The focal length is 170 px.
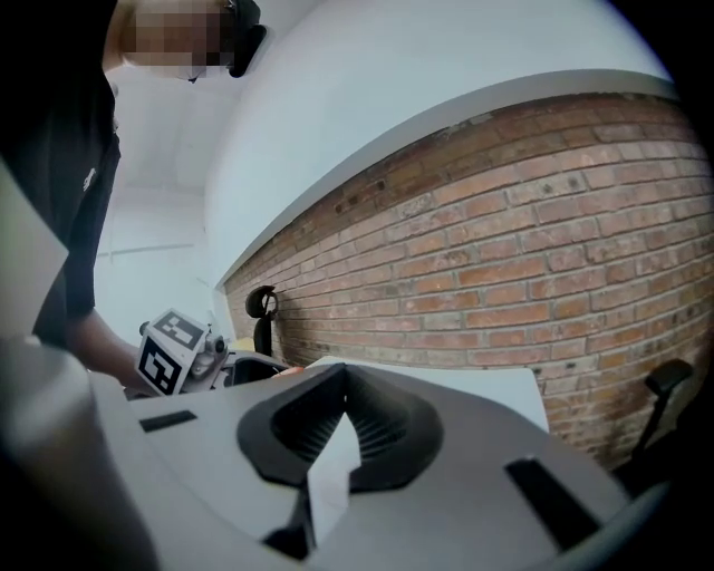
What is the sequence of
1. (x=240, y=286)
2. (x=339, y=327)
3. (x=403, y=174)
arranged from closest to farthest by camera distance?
1. (x=403, y=174)
2. (x=339, y=327)
3. (x=240, y=286)

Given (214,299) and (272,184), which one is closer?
(272,184)

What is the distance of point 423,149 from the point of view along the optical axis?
399 millimetres

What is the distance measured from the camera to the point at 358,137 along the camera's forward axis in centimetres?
36.0

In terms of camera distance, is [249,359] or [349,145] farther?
[349,145]

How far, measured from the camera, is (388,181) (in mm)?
482

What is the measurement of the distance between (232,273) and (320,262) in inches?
50.86

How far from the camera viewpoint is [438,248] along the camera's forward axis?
1.421ft

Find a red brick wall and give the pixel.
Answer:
(536, 258)

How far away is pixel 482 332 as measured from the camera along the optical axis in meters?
0.39

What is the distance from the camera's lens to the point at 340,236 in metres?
0.63

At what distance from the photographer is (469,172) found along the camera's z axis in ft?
1.14

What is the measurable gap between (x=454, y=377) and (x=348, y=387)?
467mm

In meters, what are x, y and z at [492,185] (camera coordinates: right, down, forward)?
(0.341, -0.250, 0.321)

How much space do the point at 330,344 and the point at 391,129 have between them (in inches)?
32.03

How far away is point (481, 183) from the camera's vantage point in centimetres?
33.6

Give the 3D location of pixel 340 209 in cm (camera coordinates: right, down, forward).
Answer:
(-6.3, -28.8, 61.1)

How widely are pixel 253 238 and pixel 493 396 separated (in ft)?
3.74
